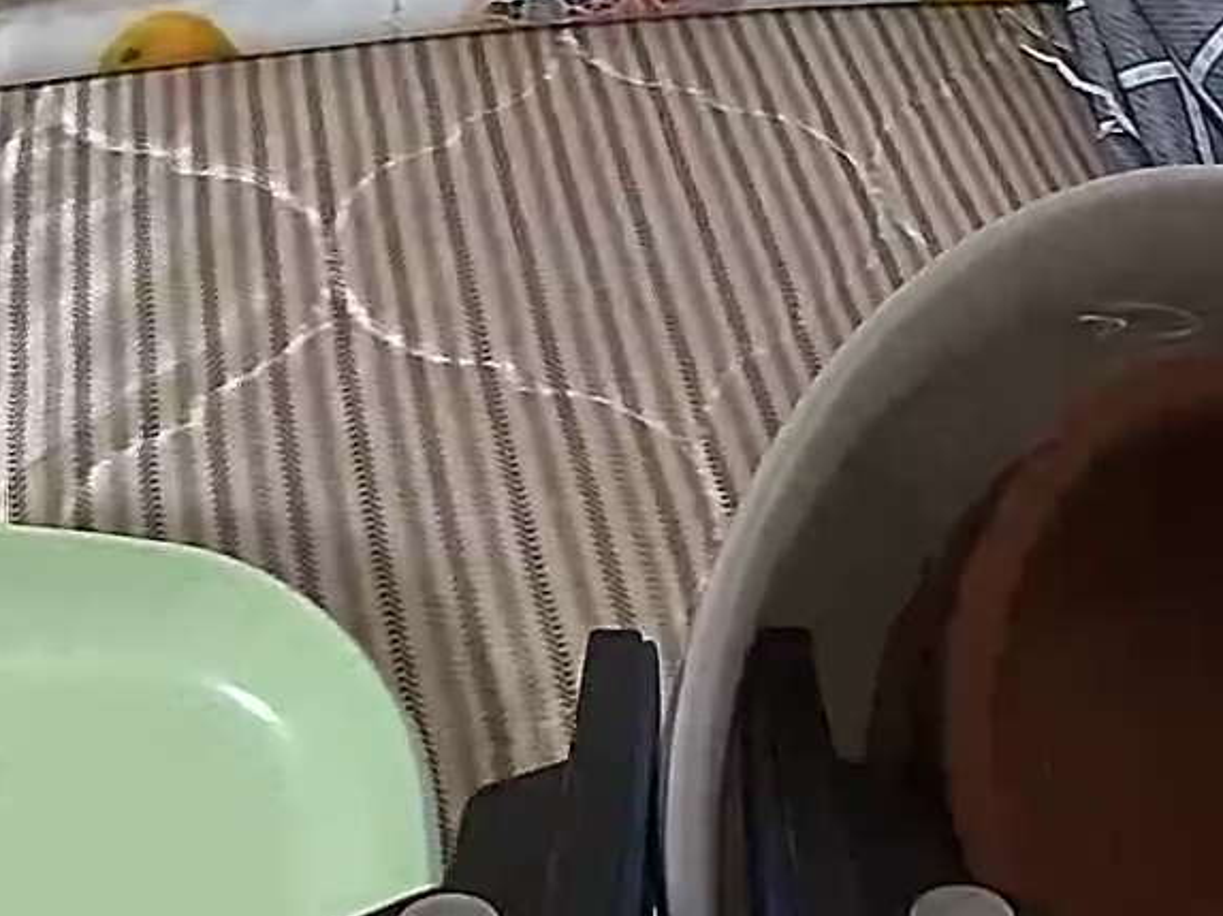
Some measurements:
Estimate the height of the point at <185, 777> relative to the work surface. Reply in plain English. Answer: It's 1.6 cm up.
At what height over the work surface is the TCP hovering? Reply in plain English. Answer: The drop is 13.3 cm.
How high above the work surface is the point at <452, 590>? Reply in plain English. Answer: It's 0.0 cm up.
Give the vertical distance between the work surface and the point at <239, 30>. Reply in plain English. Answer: It's 1.5 cm up.
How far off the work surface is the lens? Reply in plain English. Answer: The camera is at 25.7 cm.
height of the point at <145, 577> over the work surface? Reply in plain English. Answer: Its height is 3.7 cm.
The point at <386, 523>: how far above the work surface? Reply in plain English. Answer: It's 0.0 cm up.
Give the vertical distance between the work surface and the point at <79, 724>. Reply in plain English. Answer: It's 1.8 cm up.
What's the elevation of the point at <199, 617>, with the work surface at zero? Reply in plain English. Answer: Its height is 3.1 cm.
